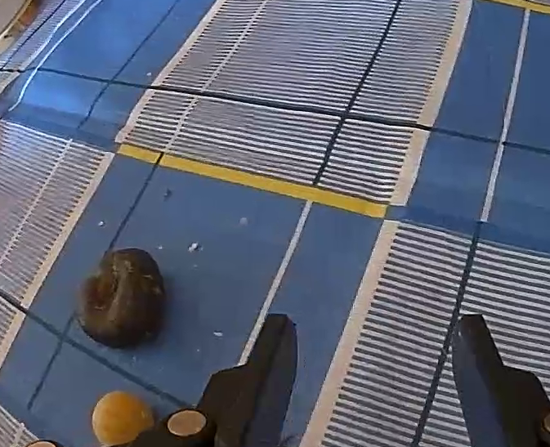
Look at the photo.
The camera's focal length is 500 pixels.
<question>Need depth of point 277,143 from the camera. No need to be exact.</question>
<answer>Maybe 10 in.</answer>
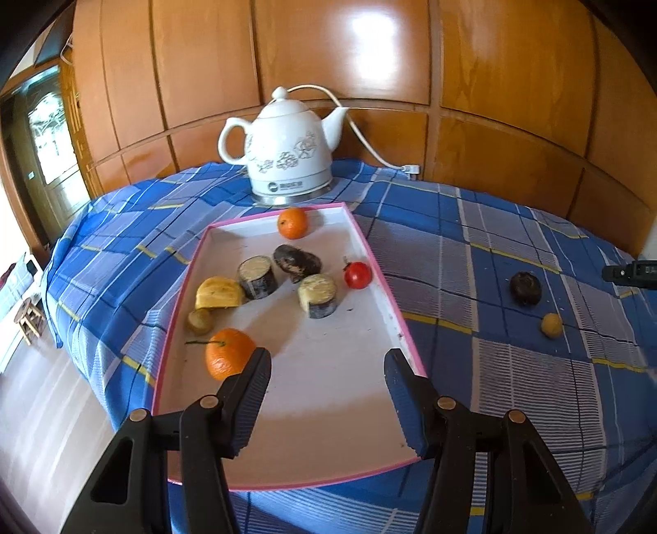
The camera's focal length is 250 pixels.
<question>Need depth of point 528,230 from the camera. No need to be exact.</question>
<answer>Maybe 13 in.</answer>
